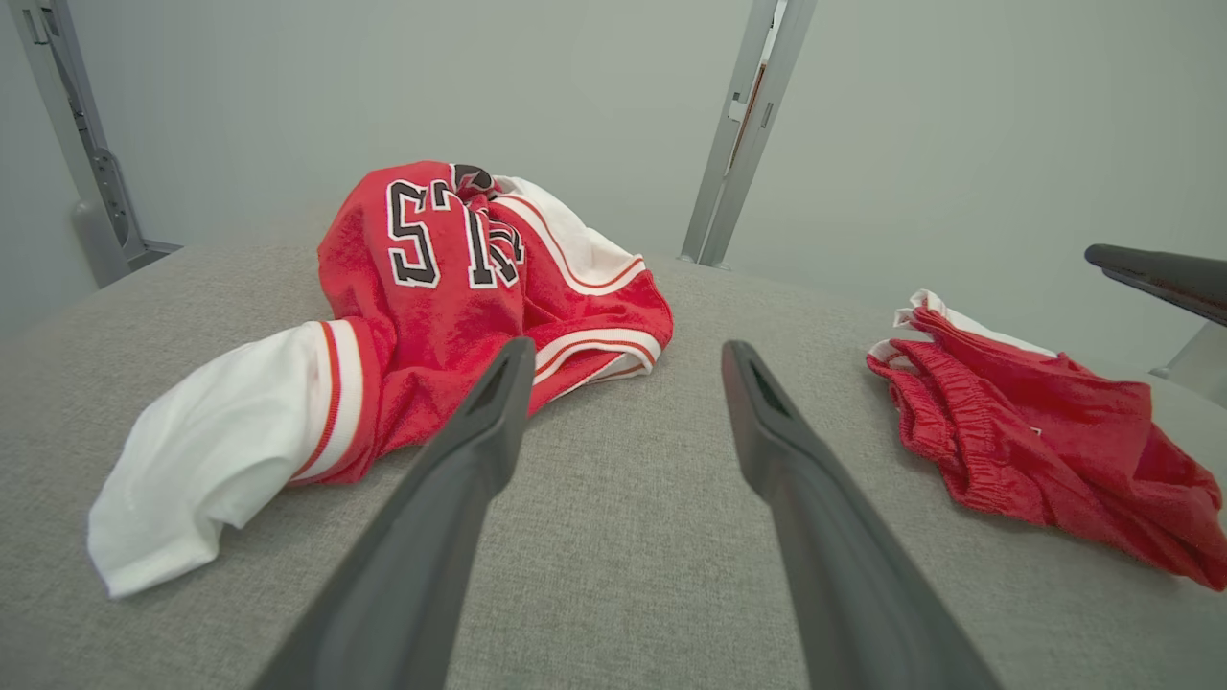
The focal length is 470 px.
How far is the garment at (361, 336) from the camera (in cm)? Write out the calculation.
Real size ≈ 26.8 cm
Edge pixels: (128, 437), (599, 234)
Size in pixels = √((599 − 128)² + (437 − 234)²) = 513 px
Distance from the camera = focal length × real size ÷ size in pixels = 470 × 26.8 ÷ 513 = 24.6 cm
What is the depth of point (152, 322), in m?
0.264
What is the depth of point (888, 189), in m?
0.731
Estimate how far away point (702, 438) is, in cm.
25.9
